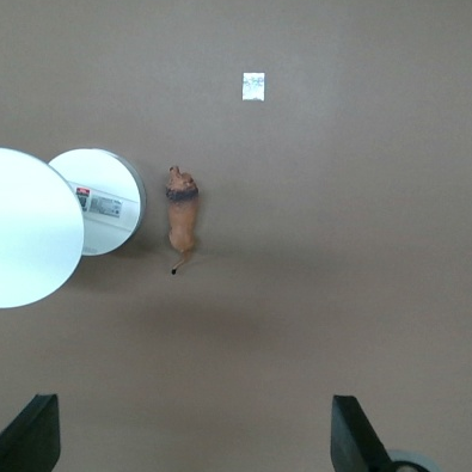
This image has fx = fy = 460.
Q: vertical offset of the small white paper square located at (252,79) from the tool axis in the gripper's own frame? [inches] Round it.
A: up by 8 in
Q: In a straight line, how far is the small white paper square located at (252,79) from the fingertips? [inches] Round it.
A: 17 in
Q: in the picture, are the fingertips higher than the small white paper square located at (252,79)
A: no
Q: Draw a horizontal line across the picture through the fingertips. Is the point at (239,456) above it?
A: no
